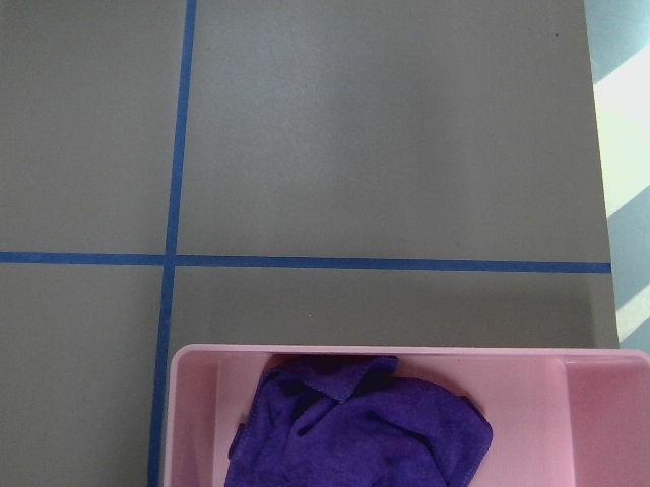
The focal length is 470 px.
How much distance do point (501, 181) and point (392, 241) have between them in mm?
119

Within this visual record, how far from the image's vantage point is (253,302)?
1.369 ft

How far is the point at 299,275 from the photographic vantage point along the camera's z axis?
423 millimetres

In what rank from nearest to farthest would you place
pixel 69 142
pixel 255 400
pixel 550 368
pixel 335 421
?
pixel 335 421 < pixel 255 400 < pixel 550 368 < pixel 69 142

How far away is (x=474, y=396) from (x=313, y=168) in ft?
0.815

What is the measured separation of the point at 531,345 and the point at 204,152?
1.132ft

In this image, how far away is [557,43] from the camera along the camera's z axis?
1.540 feet

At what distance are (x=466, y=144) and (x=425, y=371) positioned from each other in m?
0.215

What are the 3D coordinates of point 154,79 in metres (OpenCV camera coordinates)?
(-0.166, -0.158, 0.456)

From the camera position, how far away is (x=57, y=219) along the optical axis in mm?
428

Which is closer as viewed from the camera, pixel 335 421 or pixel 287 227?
pixel 335 421

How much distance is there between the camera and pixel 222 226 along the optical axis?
16.92 inches

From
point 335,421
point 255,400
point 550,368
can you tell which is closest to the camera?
point 335,421

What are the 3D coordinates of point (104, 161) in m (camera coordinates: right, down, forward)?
(-0.208, -0.075, 0.439)

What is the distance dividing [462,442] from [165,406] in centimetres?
24.9

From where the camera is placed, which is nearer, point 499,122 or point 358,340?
point 358,340

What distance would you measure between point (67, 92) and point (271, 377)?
1.096 ft

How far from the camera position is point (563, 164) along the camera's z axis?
44.5 cm

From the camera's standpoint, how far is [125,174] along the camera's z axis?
0.437 m

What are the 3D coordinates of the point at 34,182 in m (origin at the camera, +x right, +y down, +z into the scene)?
(-0.271, -0.056, 0.435)

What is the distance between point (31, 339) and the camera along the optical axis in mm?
408

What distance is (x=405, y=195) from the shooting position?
438 millimetres

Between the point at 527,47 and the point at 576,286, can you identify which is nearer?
the point at 576,286
